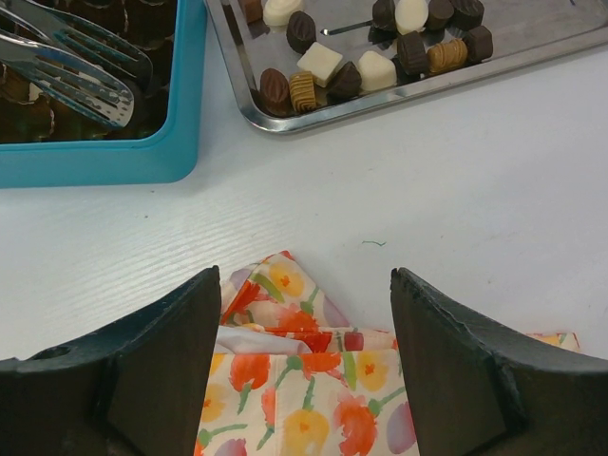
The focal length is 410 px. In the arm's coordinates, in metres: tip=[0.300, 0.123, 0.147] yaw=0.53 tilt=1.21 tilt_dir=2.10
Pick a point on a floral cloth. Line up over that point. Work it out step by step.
Floral cloth: pixel (306, 398)
Going straight down, the gripper lands at: (305, 315)
Error right in the picture: about 0.001 m
Error up in the picture: about -0.050 m
Picture right, in the arm's axes = (cos(yaw), sin(yaw)) = (cos(0.53), sin(0.53)) = (0.863, 0.506)
Picture up, in the arm's axes = (-sin(yaw), cos(yaw)) = (-0.506, 0.863)
Move = error right * picture right + error up * picture up = 0.001 * (0.863, 0.506) + (-0.050) * (-0.506, 0.863) = (0.026, -0.043) m
New position = tip + move = (0.300, 0.123) + (0.026, -0.043) = (0.326, 0.080) m
Length of the move = sqrt(0.026^2 + (-0.043)^2) = 0.050 m
Lined up before moving (within 0.02 m)? 0.050 >= 0.02, so no
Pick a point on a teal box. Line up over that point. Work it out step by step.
Teal box: pixel (152, 161)
Going straight down, the gripper lands at: (305, 315)
Error right in the picture: about -0.106 m
Error up in the picture: about 0.102 m
Picture right, in the arm's axes = (cos(yaw), sin(yaw)) = (cos(0.53), sin(0.53)) = (0.863, 0.506)
Picture up, in the arm's axes = (-sin(yaw), cos(yaw)) = (-0.506, 0.863)
Move = error right * picture right + error up * picture up = -0.106 * (0.863, 0.506) + 0.102 * (-0.506, 0.863) = (-0.143, 0.034) m
New position = tip + move = (0.300, 0.123) + (-0.143, 0.034) = (0.157, 0.157) m
Length of the move = sqrt((-0.143)^2 + 0.034^2) = 0.147 m
Lined up before moving (within 0.02 m)? 0.147 >= 0.02, so no
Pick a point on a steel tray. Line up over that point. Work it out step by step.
Steel tray: pixel (543, 28)
Going straight down, the gripper lands at: (305, 315)
Error right in the picture: about 0.204 m
Error up in the picture: about 0.244 m
Picture right, in the arm's axes = (cos(yaw), sin(yaw)) = (cos(0.53), sin(0.53)) = (0.863, 0.506)
Picture up, in the arm's axes = (-sin(yaw), cos(yaw)) = (-0.506, 0.863)
Move = error right * picture right + error up * picture up = 0.204 * (0.863, 0.506) + 0.244 * (-0.506, 0.863) = (0.053, 0.314) m
New position = tip + move = (0.300, 0.123) + (0.053, 0.314) = (0.353, 0.437) m
Length of the move = sqrt(0.053^2 + 0.314^2) = 0.318 m
Lined up before moving (within 0.02 m)? 0.318 >= 0.02, so no
